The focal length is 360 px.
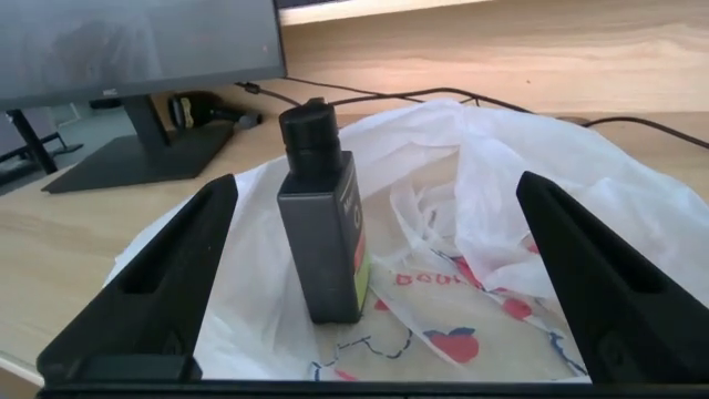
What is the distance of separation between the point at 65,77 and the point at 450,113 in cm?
59.2

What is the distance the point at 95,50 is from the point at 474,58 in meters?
0.54

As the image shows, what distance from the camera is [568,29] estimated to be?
1.386 feet

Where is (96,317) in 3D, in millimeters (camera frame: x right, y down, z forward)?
(-49, 23, 68)

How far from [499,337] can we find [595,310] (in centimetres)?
13.6

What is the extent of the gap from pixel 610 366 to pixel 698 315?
0.064 feet

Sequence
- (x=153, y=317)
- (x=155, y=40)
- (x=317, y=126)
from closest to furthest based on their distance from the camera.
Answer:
(x=153, y=317) < (x=317, y=126) < (x=155, y=40)

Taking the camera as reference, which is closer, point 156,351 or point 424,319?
point 156,351

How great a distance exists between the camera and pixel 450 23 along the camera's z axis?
0.47 meters

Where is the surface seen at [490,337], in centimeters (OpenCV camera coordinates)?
(7.9, 7.9, 20.6)

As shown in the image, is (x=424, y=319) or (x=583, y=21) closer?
(x=424, y=319)

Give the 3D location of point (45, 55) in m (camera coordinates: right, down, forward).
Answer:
(-0.460, -0.217, 0.533)

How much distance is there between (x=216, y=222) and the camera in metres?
0.10

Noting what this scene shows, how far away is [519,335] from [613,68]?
0.38m

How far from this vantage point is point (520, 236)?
0.22m

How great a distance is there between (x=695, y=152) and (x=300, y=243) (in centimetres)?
38.1

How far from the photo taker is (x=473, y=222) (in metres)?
0.24

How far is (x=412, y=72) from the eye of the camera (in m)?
0.52

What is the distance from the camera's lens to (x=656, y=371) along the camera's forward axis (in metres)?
0.07

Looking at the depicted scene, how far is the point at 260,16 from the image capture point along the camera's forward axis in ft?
1.54

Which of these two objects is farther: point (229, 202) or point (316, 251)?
point (316, 251)

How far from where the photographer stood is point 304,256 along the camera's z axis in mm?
214

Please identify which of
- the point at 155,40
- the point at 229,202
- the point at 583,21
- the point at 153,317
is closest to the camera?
the point at 153,317
